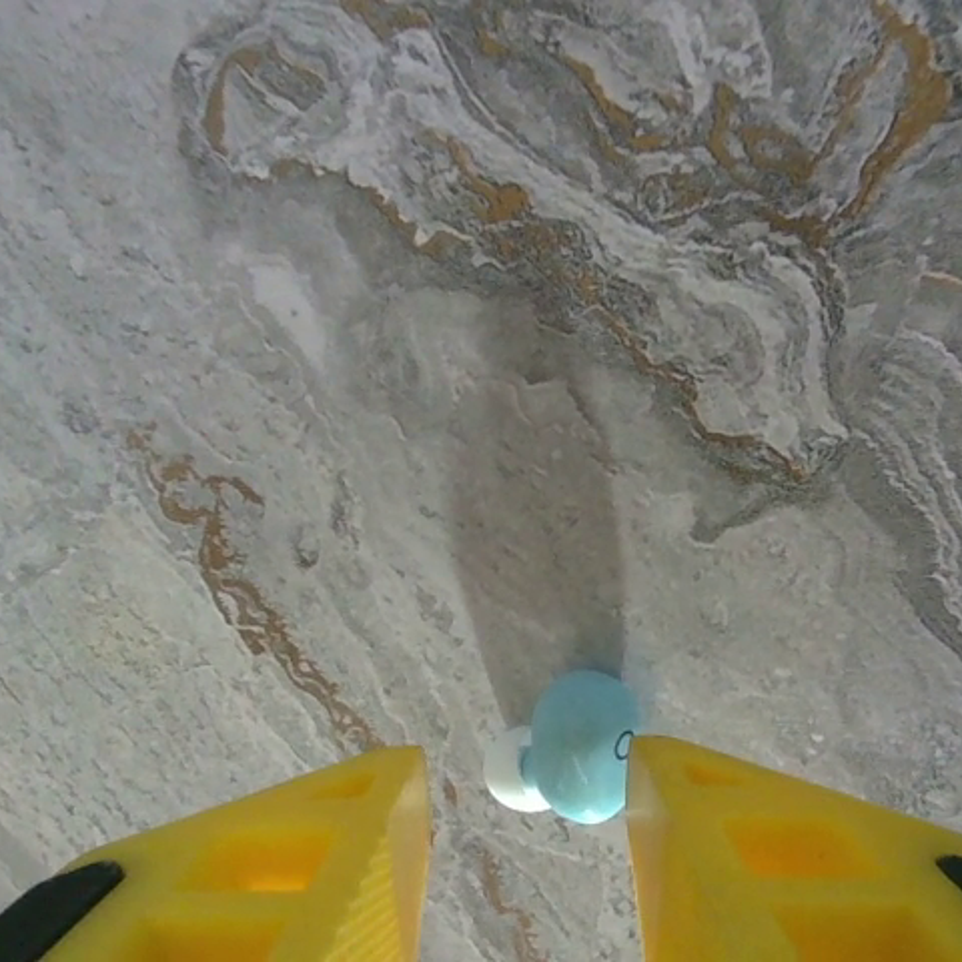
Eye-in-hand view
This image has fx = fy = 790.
how far is the teal earbud @ (x=578, y=746) off the gripper centerline, left or right in inches? Reply in plain English. -> 0.3 inches to the right.
How much does the wrist need to advance for the fingertips to be even with the teal earbud @ (x=578, y=746) in inches? Reply in plain English. -> Looks like 0.5 inches.
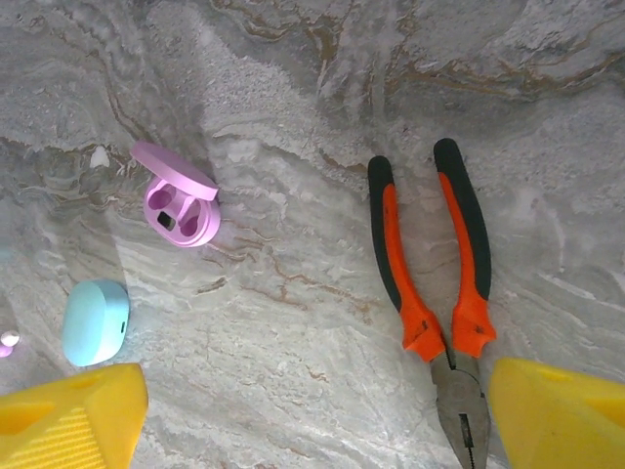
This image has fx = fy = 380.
how far is the pliers @ (x=461, y=387) off the gripper centerline, left or right in inches? Reply in plain English. -> 2.7 inches to the right.
How much does the wrist need to advance for the fingertips to be even with the pliers @ (x=461, y=387) in inches? Reply in plain English. -> Looks like 2.4 inches.
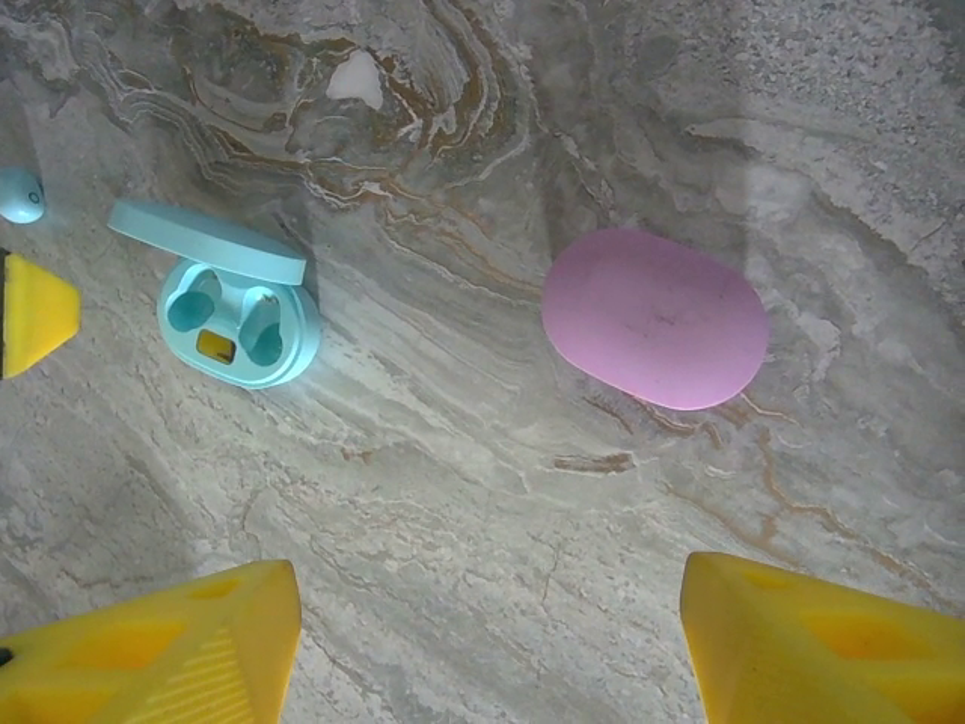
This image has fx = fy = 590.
how far is the closed pink case @ (x=656, y=317) off the gripper centerline, left or right in inches? Reply in plain English. -> 1.7 inches to the right.
How much does the wrist need to advance for the fingertips to be even with the closed pink case @ (x=656, y=317) in inches? Reply in plain English. -> Looks like 2.8 inches.
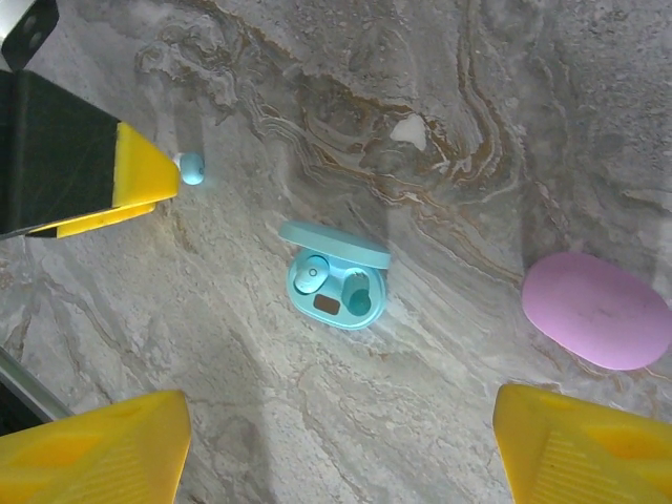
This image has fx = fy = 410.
how far is the pink case @ (x=596, y=310) off the gripper centerline, left or right in inches? Reply in plain English. -> 4.3 inches to the right.
How much does the wrist need to advance for the fingertips to be even with the teal charging case @ (x=336, y=278) in inches? Reply in plain English. -> Looks like 5.1 inches.
